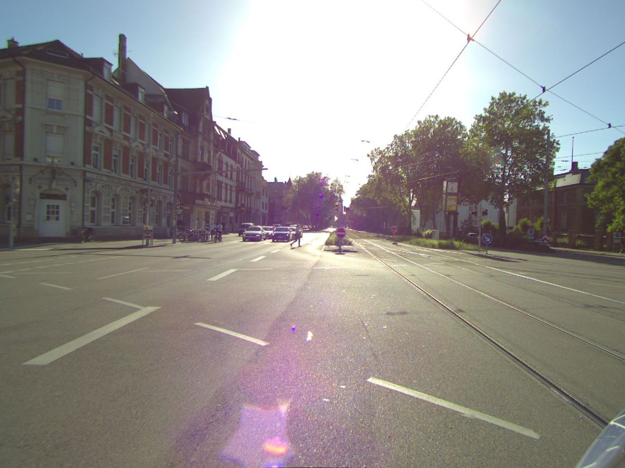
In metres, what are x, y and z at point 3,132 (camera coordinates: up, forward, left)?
(6.42, 25.18, 20.19)

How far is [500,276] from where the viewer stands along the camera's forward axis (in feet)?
41.3

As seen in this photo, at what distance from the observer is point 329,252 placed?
2119 cm

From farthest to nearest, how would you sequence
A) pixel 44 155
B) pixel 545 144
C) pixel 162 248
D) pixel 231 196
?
pixel 231 196, pixel 545 144, pixel 44 155, pixel 162 248

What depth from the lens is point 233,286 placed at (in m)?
8.95

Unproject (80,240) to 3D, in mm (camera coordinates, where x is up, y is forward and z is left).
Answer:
(-404, 26053, 15635)

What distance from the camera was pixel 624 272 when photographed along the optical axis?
49.9 ft

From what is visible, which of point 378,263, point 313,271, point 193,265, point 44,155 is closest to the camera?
point 313,271

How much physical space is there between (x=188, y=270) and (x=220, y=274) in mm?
1243

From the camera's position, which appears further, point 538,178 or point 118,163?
point 538,178

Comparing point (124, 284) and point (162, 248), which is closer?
point (124, 284)

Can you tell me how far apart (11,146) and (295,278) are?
25.1 meters

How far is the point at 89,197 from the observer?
27111 mm

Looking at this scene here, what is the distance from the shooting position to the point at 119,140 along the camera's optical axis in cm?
3028

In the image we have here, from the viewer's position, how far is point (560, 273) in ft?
45.8

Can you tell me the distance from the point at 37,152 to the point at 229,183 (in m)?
38.1

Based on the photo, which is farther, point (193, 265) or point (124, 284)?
point (193, 265)

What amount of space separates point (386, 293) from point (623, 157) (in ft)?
140

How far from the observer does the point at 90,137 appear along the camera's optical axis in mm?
27004

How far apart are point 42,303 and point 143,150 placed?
30.7 m

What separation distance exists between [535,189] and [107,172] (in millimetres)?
43493

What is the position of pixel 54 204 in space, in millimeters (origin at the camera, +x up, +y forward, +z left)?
(1853, 25502, 17040)

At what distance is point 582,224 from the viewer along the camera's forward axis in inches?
2347
